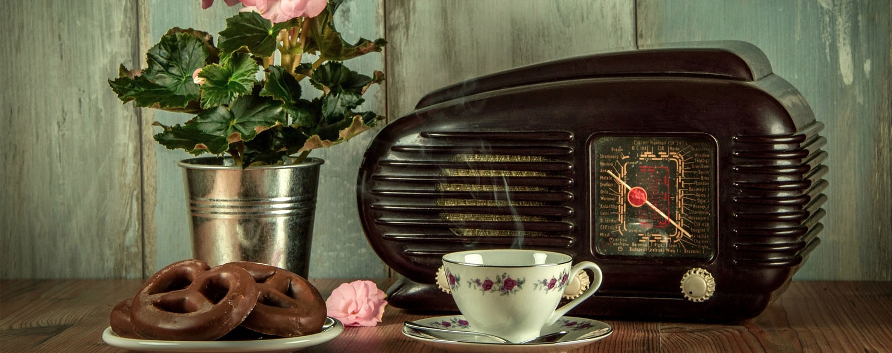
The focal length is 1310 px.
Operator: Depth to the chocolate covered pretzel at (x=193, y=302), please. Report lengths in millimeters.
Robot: 798 millimeters
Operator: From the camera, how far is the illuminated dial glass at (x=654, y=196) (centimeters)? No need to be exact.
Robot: 91 centimeters
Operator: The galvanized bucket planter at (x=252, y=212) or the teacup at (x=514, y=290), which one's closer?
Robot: the teacup
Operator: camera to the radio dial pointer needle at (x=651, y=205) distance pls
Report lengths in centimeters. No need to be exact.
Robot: 91 centimeters
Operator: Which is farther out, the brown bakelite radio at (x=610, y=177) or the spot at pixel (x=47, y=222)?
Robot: the spot at pixel (x=47, y=222)
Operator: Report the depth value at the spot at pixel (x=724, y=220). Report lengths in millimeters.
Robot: 899 millimeters
